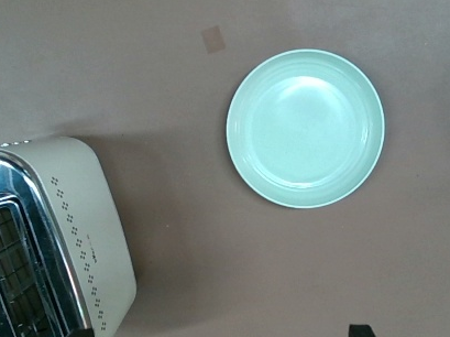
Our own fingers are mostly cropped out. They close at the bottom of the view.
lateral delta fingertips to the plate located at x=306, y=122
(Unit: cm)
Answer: 7.9 cm to the right
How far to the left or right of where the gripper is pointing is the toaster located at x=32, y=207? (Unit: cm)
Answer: 18.9 cm to the left
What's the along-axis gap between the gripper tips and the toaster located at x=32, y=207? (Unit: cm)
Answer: 22.2 cm
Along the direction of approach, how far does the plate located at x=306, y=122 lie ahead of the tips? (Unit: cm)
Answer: 39.6 cm
